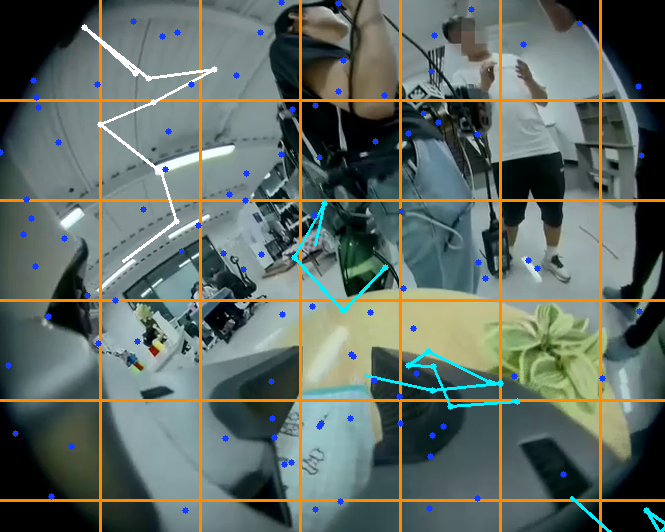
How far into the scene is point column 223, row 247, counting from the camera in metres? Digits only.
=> 4.62
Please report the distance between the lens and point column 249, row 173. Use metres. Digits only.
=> 3.40
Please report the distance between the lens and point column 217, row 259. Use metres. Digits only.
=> 4.76
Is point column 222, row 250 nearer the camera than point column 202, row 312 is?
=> no
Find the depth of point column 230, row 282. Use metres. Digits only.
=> 2.63
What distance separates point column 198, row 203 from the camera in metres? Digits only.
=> 3.02
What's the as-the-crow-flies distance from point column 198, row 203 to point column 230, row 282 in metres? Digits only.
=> 2.42
